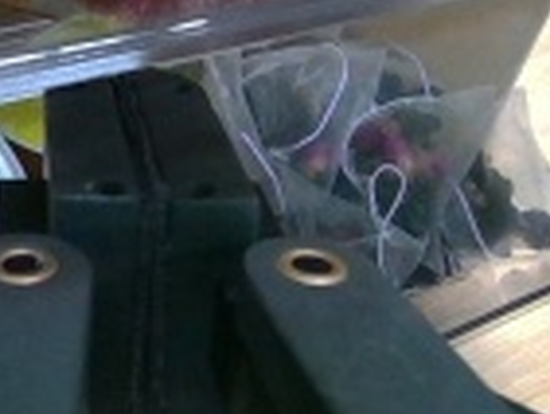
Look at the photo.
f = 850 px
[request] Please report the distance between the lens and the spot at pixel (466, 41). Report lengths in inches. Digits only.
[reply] 11.8
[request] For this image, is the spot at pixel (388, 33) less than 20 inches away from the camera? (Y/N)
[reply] Y
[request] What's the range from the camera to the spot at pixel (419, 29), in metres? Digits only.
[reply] 0.299
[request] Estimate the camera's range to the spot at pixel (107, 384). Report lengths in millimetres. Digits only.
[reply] 91
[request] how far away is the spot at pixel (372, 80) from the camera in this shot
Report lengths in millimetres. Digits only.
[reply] 287
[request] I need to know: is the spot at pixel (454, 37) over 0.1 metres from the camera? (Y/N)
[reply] Y
